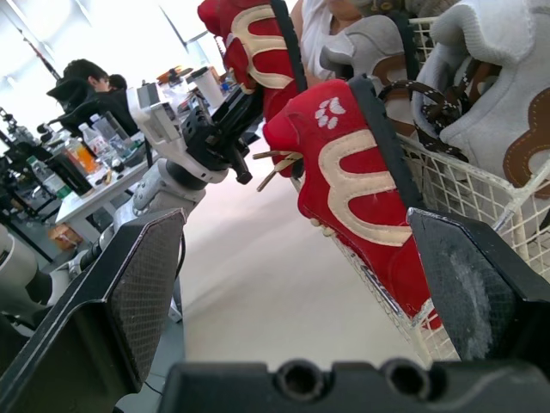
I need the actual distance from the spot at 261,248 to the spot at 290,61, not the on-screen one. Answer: distance from the spot at 261,248 to the spot at 290,61 is roughly 0.256 meters
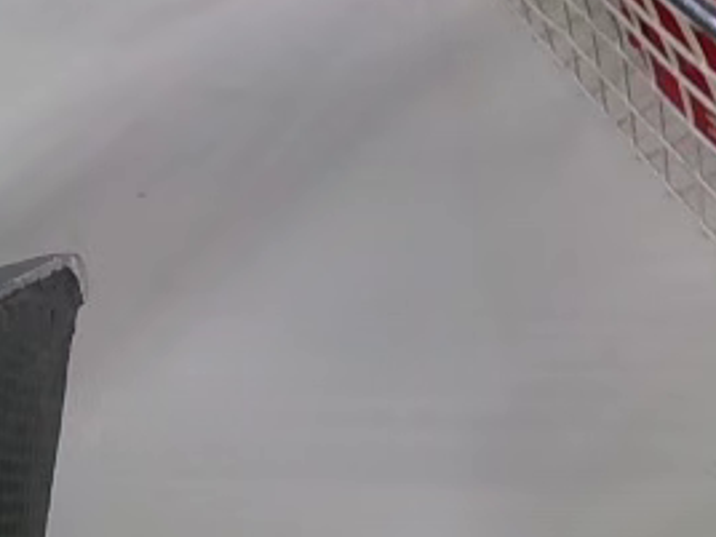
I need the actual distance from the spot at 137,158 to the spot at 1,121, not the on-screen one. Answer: distance from the spot at 137,158 to the spot at 1,121 is roughly 0.085 meters
